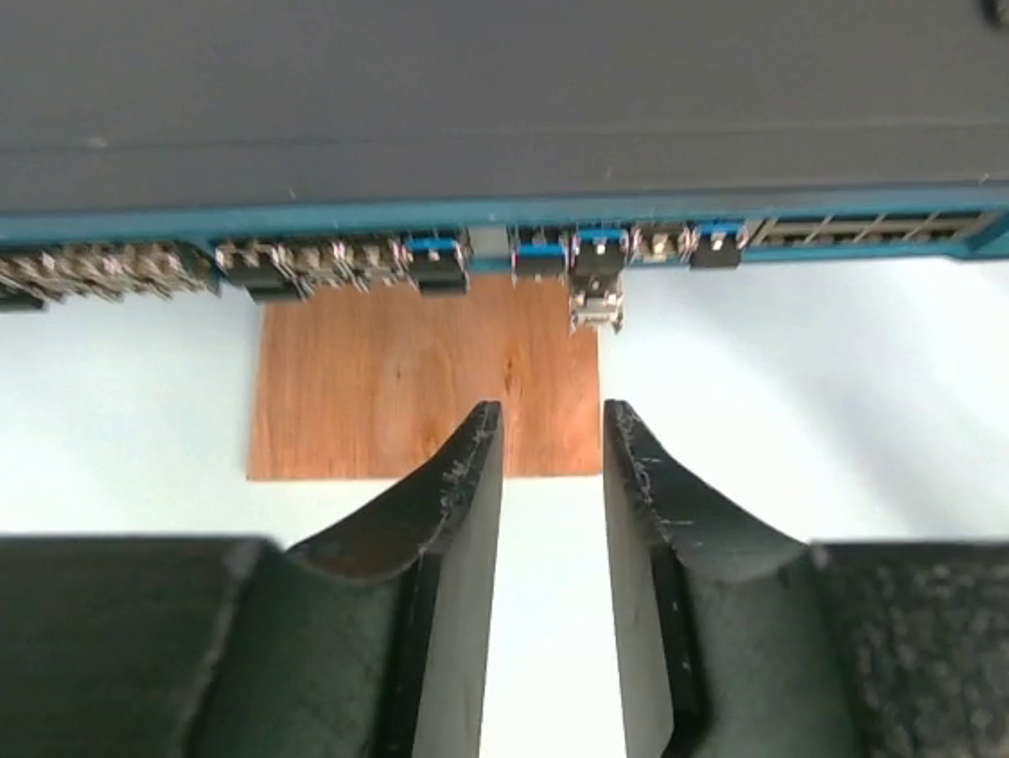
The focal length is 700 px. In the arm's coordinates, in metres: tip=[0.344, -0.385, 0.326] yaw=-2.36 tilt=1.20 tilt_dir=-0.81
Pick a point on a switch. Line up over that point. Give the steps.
Switch: pixel (521, 42)
Spot straight below the gripper: (538, 512)
Offset right in the image ~ -0.008 m
Offset up in the image ~ 0.090 m
Image right, in the arm's axes = (cos(yaw), sin(yaw)) = (cos(-2.36), sin(-2.36)) = (-0.710, -0.704)
Image up, in the arm's axes = (-sin(yaw), cos(yaw)) = (0.704, -0.710)
Move = offset right * image right + offset up * image up = -0.008 * (-0.710, -0.704) + 0.090 * (0.704, -0.710) = (0.069, -0.058) m
Target = tip + move = (0.344, -0.385) + (0.069, -0.058) = (0.413, -0.443) m
Distance to move = sqrt(0.069**2 + (-0.058)**2) = 0.090 m
Already lined up (within 0.02 m)? 0.090 >= 0.02, so no
